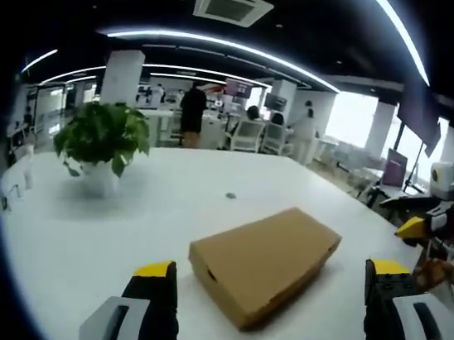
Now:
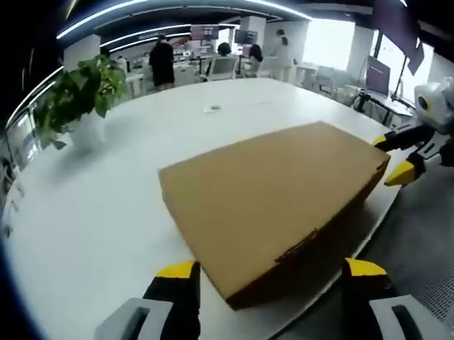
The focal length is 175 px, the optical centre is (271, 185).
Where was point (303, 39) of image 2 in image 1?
[328, 111]
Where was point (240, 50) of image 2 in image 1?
[268, 115]
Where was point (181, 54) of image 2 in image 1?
[213, 101]
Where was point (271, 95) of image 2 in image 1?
[288, 185]
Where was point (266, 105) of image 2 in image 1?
[280, 200]
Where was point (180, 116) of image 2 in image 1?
[194, 194]
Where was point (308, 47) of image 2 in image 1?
[332, 121]
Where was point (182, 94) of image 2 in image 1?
[203, 159]
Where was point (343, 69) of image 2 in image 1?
[362, 146]
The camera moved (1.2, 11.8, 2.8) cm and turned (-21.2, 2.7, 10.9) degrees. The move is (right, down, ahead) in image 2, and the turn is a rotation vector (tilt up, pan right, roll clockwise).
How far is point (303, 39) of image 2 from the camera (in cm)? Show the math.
Same point in image 1: (328, 111)
Lens distortion: too large to triangulate
Depth ≈ 395.0 cm
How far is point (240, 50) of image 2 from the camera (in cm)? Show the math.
Same point in image 1: (268, 115)
Lens distortion: too large to triangulate
Depth ≈ 294.5 cm
